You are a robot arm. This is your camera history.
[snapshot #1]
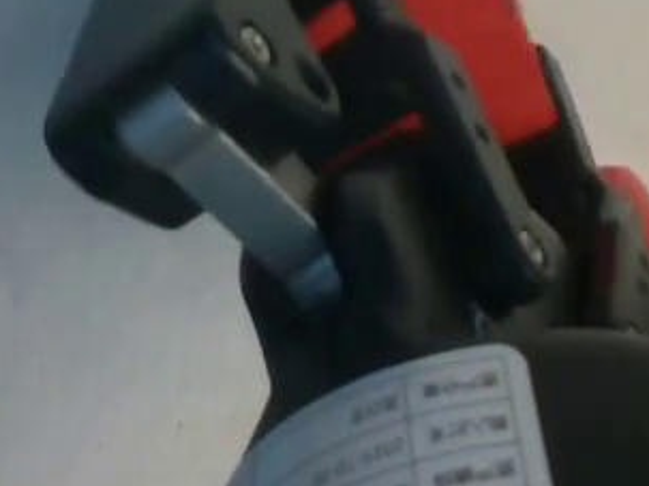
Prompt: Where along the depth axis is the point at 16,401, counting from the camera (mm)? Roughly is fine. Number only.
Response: 342

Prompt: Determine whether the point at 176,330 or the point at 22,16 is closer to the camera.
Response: point at 22,16

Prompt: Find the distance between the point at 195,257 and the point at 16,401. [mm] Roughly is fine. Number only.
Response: 64

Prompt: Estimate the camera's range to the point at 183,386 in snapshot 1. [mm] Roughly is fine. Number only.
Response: 358

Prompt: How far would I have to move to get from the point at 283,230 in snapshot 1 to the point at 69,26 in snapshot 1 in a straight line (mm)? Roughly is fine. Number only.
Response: 135

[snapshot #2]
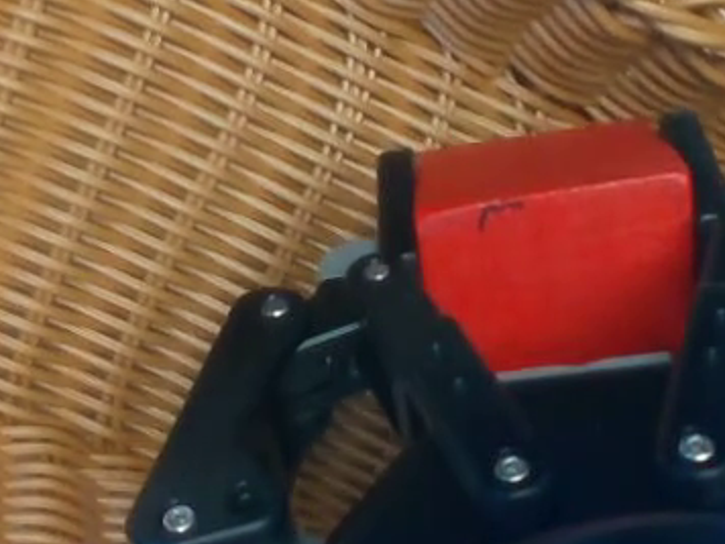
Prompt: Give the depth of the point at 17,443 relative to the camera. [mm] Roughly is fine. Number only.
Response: 308

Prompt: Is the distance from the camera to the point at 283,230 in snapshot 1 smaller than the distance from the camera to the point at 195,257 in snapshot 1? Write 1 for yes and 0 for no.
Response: 1

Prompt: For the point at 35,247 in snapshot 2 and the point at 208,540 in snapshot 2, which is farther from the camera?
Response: point at 35,247 in snapshot 2

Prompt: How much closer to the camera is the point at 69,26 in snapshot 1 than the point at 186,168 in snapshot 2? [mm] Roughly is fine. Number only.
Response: 45

